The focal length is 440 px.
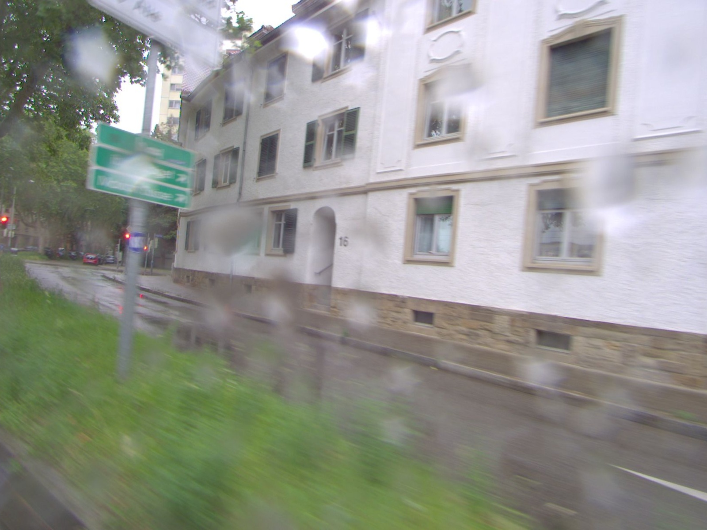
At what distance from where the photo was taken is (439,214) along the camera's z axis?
37.1ft

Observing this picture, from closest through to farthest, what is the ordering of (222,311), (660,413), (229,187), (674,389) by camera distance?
(660,413), (674,389), (222,311), (229,187)

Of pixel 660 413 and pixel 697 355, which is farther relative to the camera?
pixel 697 355

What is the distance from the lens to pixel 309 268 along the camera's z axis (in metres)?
14.9

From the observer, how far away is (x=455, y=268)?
10628 mm

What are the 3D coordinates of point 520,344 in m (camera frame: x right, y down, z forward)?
(3.50, 1.63, 9.38)

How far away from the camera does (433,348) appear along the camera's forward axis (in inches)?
348

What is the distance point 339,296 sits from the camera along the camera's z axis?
1346 cm

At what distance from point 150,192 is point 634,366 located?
8.35 m

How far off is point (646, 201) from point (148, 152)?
830 cm

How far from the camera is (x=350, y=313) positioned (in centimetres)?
1310

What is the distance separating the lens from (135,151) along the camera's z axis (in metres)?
4.03

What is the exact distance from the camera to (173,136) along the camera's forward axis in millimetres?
4365

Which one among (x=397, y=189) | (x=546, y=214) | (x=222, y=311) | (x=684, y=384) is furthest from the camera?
(x=222, y=311)

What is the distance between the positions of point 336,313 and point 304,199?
166 inches

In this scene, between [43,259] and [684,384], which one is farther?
[43,259]

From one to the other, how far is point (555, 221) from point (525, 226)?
740 millimetres

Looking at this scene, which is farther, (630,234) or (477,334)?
(477,334)

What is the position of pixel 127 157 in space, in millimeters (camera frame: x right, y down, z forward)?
(-2140, -978, 4034)

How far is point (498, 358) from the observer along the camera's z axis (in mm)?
8227

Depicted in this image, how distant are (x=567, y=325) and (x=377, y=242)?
17.5ft

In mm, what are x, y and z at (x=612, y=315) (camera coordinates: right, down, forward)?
(4809, 903, 8399)

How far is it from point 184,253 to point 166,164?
69.6 feet
